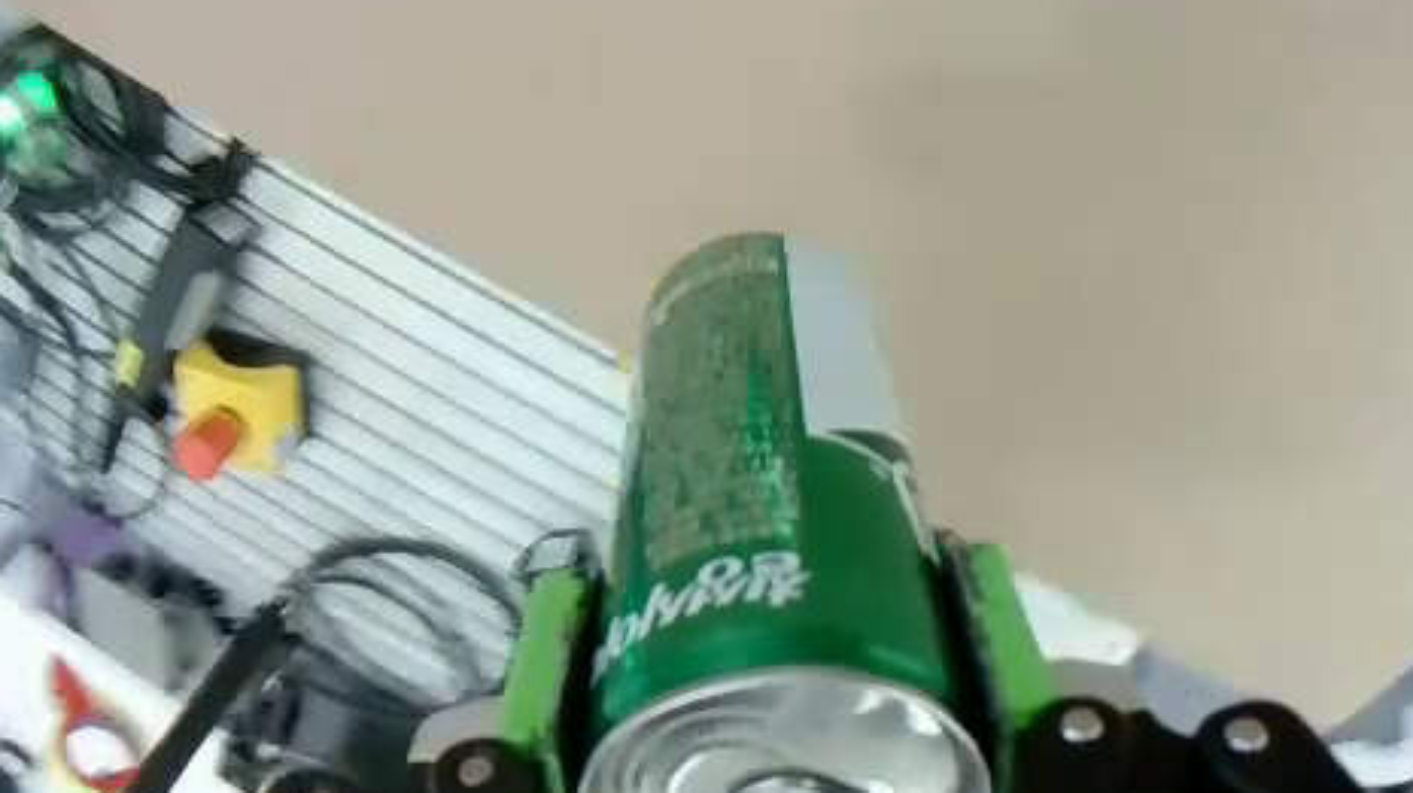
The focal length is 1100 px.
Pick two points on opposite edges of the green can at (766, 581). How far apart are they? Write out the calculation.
True size ≈ 4.2 cm
Edge pixels: (608, 563), (937, 601)
Apparent size = √((937 - 608)² + (601 - 563)²) = 331 px
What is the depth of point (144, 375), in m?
0.674
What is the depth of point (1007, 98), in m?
0.414
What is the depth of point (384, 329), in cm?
69.0
